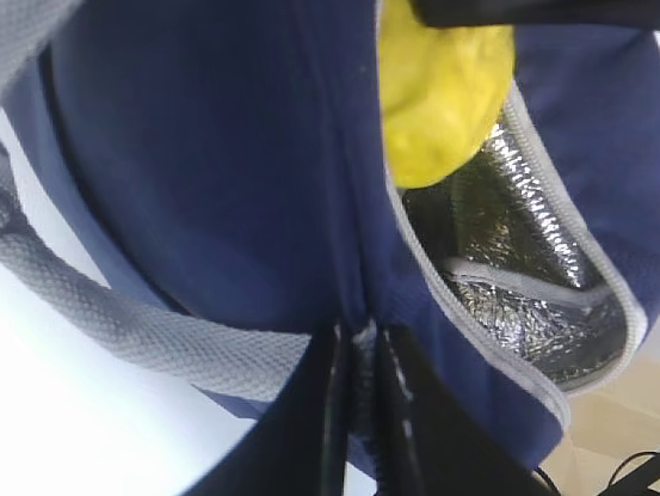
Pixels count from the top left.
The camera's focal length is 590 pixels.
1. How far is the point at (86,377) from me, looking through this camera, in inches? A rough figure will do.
11
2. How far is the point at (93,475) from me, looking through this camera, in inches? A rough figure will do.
11
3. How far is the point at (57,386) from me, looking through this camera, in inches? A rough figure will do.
11
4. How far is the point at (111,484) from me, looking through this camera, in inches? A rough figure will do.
12
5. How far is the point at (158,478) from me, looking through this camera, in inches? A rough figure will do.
12
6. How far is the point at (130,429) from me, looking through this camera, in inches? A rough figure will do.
12
